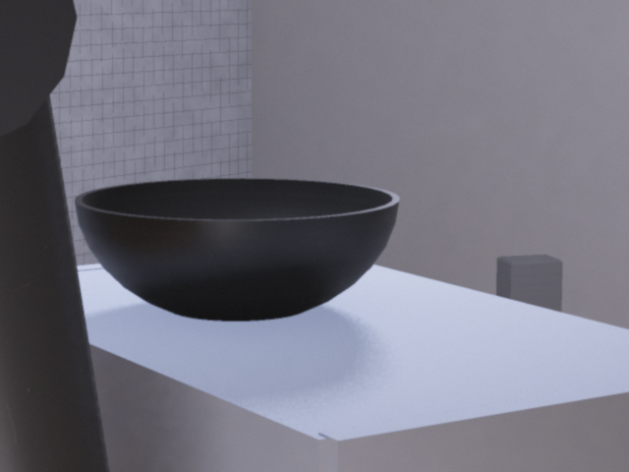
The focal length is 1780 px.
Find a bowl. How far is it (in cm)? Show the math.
Position in the image: (237, 251)
Opposite edges: (90, 249), (382, 249)
Size in pixels = 382 − 90 = 292 px
True size ≈ 12.2 cm
Distance = focal length × true size / size in pixels = 1780 × 12.2 / 292 = 74.4 cm
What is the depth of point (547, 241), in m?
4.061
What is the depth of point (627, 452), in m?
0.630
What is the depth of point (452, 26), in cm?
415.2
